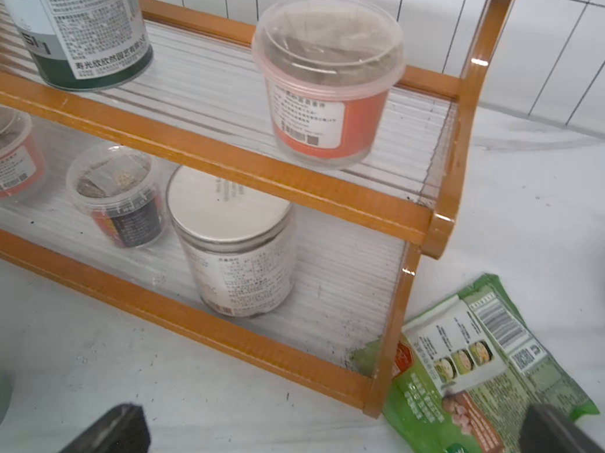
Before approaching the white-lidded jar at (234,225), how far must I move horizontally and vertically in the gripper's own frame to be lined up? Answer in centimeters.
Left: 6.6 cm, down: 3.4 cm.
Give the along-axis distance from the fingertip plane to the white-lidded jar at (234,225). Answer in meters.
About 0.150 m.
